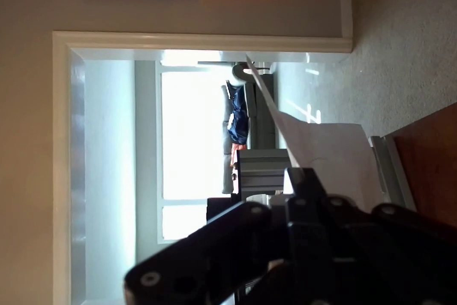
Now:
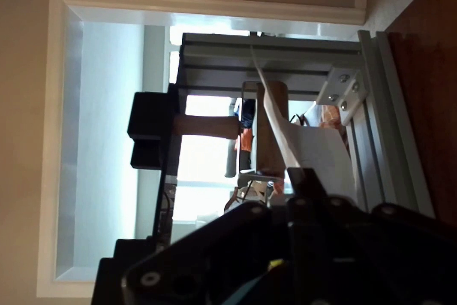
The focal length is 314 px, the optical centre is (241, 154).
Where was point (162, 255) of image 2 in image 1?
on the gripper
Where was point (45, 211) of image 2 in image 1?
[58, 249]
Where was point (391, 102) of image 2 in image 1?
[403, 199]
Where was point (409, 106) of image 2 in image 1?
[417, 202]
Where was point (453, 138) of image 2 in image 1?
hidden
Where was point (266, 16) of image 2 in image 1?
[260, 48]
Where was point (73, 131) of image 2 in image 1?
[80, 168]
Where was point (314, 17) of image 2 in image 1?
[304, 48]
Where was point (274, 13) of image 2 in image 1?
[267, 46]
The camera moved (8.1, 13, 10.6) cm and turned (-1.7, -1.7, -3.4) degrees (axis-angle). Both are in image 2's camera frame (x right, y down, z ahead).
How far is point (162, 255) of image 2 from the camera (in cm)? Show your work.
Match in image 1: it moves with the camera, so can't triangulate
Depth ≈ 9.6 cm
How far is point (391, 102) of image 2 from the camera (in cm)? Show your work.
Match in image 1: (403, 199)
Lens distortion: small
Corrected for the turn = (403, 199) rotated by (1.7, 1.7, 3.4) degrees = (412, 200)
Parallax in y = 200 − 102 = 98 px
Pixels from centre = 200 − 154 = 46 px
Depth = (focal length × move down − pixels from centre × move ahead) / parallax = (314 × 13 − 46 × 10.6) / 98 = (4082 − 487.6) / 98 = 3594.4 / 98 = 36.7 cm
